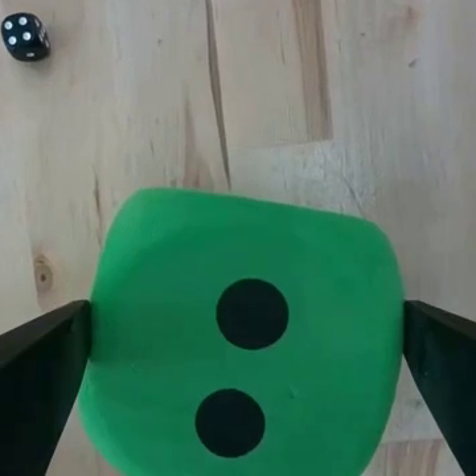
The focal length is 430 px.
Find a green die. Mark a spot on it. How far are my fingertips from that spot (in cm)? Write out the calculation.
Where the fingertips would meet: pixel (248, 316), depth ≈ 11.0 cm
Green die: pixel (241, 374), depth ≈ 10.1 cm
Ahead = object depth - fingertip depth = 10.1 - 11.0 = -0.9 cm
Right of the fingertips ≈ -0.2 cm
Down from the fingertips ≈ 1.2 cm
Distance = √(ahead² + right² + down²) = √((-0.9)² + (-0.2)² + 1.2²) = 1.5 cm
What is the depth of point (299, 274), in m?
0.10
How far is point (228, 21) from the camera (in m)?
0.17
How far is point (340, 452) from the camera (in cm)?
10.0
